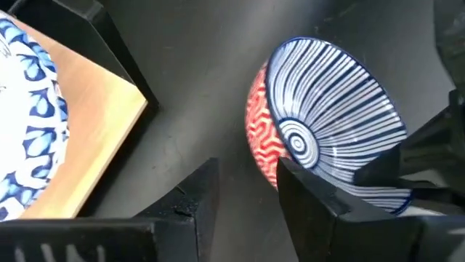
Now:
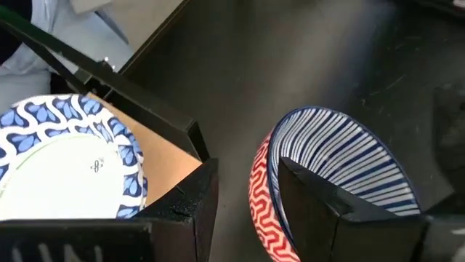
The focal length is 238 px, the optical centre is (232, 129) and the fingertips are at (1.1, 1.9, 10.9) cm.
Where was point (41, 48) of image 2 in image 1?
out of view
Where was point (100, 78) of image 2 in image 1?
out of view
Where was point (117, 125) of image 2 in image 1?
[10, 29]
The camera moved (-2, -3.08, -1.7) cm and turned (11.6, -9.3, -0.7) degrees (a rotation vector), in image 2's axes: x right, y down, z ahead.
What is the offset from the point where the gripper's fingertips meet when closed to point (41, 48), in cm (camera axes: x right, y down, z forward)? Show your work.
In image 1: out of view, so can't triangulate
Depth ≈ 23.4 cm
Right of the camera ≈ -19.1 cm
Down from the camera ≈ -8.1 cm
Offset = (right, down, depth) - fingertips = (-19.1, -8.1, 23.4) - (1.1, 1.9, 10.9) = (-20.2, -10.0, 12.5) cm
Between the fingers? no
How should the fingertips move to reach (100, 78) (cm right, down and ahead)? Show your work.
In image 1: out of view, so can't triangulate
Depth ≈ 16.4 cm
Right of the camera = (x - centre x) · depth / focal length = (100 - 232) · 16.4 / 238 = -9.1 cm
Down from the camera = (y - centre y) · depth / focal length = (78 - 129) · 16.4 / 238 = -3.5 cm
Offset = (right, down, depth) - fingertips = (-9.1, -3.5, 16.4) - (1.1, 1.9, 10.9) = (-10.2, -5.4, 5.5) cm
Between the fingers? no
